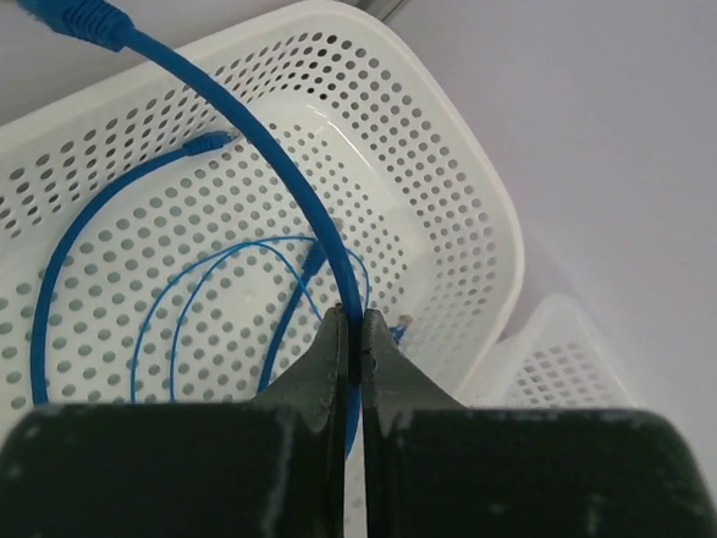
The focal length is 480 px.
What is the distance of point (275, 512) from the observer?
33 millimetres

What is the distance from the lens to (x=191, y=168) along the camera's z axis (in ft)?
1.00

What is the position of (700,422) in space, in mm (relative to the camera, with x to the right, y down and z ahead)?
(277, 124, 381)

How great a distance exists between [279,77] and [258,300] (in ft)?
0.50

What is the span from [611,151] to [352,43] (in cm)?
18.6

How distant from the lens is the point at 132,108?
0.733ft

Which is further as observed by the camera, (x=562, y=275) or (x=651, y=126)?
(x=562, y=275)

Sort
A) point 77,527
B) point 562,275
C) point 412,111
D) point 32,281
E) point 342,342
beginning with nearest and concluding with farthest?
point 77,527 → point 342,342 → point 32,281 → point 412,111 → point 562,275

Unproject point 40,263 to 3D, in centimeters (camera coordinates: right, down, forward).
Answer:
(-16.3, -0.3, 24.4)

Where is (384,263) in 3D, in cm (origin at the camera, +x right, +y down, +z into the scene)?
(2.0, -0.4, 37.8)

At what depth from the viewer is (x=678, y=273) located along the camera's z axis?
1.073 feet

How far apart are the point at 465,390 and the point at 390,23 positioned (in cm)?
26.7

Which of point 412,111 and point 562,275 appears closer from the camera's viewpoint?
point 412,111

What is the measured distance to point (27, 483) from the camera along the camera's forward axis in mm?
32

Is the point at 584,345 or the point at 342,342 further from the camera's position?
the point at 584,345

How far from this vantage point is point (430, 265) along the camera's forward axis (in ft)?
1.30

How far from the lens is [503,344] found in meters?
0.30

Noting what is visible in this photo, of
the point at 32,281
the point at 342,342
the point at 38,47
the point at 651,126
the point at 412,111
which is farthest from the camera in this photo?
the point at 412,111

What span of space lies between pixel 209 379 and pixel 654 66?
31.6cm

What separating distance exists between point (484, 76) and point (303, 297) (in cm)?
20.1

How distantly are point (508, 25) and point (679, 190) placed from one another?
0.498ft

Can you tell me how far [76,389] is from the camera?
24.2cm

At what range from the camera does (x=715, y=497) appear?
41.0cm
